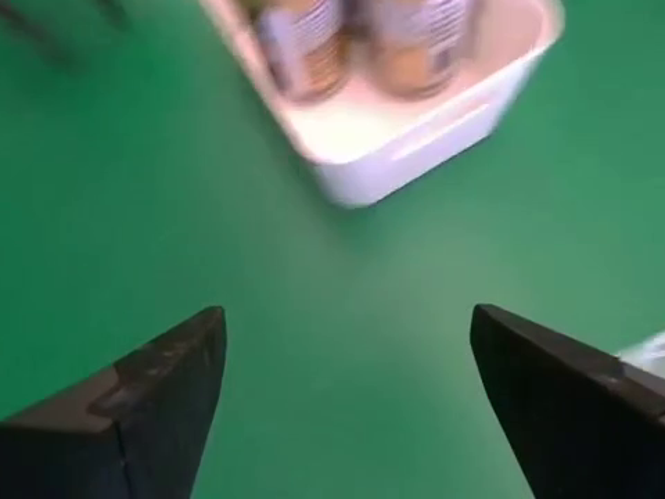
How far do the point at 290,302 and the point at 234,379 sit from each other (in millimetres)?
57

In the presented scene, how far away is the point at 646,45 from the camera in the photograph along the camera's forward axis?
29.8cm

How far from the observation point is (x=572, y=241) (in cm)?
26.7

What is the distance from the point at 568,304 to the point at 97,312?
29.6 cm

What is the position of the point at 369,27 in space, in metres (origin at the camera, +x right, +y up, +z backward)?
(0.022, 0.136, -0.274)

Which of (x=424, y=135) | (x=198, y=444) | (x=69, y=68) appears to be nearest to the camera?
(x=198, y=444)

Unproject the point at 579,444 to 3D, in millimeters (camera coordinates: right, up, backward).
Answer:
(40, -31, -74)

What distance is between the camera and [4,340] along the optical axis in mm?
305

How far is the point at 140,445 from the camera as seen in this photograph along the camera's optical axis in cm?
6.0

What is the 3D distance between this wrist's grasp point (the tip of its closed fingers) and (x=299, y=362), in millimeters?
169

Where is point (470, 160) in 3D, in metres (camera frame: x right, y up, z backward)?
(0.088, 0.057, -0.291)

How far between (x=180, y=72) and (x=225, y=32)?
1.92 inches

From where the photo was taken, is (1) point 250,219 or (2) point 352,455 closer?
(2) point 352,455

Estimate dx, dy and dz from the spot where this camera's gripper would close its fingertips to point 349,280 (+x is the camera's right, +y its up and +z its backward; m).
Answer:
(0.006, -0.001, -0.170)

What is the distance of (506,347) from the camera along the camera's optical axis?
0.307 feet

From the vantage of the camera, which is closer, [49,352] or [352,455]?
[352,455]

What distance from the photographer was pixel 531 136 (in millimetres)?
290

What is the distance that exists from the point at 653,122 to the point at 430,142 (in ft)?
0.498

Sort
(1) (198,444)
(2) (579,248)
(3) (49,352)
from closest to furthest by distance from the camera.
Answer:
(1) (198,444) → (2) (579,248) → (3) (49,352)

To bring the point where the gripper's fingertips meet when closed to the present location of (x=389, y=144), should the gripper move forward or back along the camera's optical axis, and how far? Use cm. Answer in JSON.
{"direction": "forward", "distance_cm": 11.1}

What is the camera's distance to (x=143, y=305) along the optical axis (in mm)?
296

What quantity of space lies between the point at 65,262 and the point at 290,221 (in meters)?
0.169

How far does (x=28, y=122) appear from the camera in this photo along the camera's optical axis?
14.36 inches

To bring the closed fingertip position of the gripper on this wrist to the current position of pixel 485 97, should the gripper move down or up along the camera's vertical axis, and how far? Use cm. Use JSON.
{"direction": "up", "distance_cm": 9.4}

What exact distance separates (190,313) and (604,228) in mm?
256

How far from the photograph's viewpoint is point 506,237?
0.273 meters

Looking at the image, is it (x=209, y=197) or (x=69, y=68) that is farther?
(x=69, y=68)
